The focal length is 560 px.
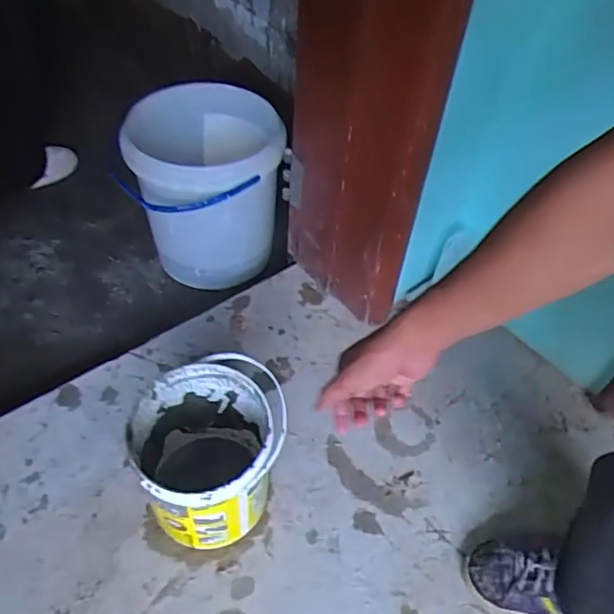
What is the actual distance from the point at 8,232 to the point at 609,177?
126.1 centimetres

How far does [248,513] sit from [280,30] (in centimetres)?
97.9

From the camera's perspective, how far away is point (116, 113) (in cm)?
158.4

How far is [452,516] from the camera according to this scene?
81.6cm

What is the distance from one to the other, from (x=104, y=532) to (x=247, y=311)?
43.6 centimetres

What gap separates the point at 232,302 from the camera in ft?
3.466

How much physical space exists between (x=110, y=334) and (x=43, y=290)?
0.640ft

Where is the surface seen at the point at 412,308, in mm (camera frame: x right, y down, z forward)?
(88, 1, 469)

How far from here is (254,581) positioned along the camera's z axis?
0.749 metres

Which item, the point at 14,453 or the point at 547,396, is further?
the point at 547,396

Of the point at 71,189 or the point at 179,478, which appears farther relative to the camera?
the point at 71,189

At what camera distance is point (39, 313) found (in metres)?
1.133

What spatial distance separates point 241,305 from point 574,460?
24.45 inches

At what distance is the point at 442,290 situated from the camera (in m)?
0.450

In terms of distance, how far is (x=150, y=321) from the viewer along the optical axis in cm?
114.2

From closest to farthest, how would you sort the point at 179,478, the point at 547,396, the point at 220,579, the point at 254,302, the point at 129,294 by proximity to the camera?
the point at 220,579
the point at 179,478
the point at 547,396
the point at 254,302
the point at 129,294

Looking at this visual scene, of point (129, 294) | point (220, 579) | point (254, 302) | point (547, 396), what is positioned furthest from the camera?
point (129, 294)

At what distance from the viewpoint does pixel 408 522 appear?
80.8cm

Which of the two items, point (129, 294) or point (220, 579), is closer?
point (220, 579)

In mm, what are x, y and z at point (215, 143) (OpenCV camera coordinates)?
(-197, -351, 1201)

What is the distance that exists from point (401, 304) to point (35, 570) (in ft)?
2.390

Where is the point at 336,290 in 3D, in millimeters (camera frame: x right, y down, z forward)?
(55, -31, 1048)

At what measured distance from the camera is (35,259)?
4.020ft
